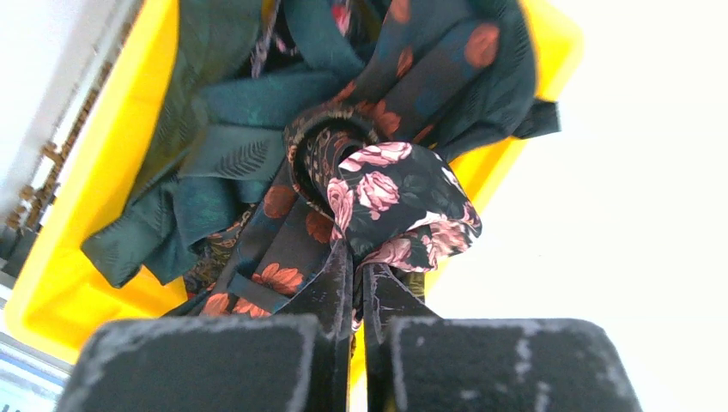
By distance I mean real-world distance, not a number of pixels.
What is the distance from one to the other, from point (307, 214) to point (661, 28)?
31.6 cm

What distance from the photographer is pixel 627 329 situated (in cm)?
34.7

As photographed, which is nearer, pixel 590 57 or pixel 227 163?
pixel 227 163

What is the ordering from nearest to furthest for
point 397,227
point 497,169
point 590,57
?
1. point 397,227
2. point 497,169
3. point 590,57

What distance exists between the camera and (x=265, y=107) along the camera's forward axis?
22.2 centimetres

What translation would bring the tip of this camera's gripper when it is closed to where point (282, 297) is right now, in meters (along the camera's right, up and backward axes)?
(-0.051, -0.040, -0.086)

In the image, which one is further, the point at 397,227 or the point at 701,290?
the point at 701,290

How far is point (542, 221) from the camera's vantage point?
0.32m

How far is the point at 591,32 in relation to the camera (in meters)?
0.29

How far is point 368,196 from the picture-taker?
131mm

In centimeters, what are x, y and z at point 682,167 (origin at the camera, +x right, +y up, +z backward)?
(27.5, 3.4, -31.8)

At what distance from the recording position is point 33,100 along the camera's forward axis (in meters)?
0.29

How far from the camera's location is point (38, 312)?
0.844 feet

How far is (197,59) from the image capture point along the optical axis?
0.789ft

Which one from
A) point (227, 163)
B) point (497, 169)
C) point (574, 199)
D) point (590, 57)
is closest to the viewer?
point (227, 163)

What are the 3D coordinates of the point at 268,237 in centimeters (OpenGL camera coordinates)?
(-6.4, -2.0, -23.9)

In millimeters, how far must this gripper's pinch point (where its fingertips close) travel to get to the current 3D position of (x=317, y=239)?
100

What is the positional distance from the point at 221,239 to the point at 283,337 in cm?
21.7

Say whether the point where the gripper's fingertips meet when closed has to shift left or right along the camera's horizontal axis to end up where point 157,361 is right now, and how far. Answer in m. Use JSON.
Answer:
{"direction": "left", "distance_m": 0.016}

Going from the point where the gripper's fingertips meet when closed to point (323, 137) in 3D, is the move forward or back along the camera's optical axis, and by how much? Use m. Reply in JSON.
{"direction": "forward", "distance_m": 0.062}

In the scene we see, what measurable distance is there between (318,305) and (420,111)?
0.19 metres

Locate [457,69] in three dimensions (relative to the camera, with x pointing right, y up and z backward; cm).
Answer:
(5.8, 8.7, -23.4)

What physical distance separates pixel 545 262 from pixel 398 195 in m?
0.25

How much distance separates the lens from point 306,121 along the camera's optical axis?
0.22 meters

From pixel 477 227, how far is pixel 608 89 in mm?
249

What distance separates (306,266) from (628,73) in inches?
11.80
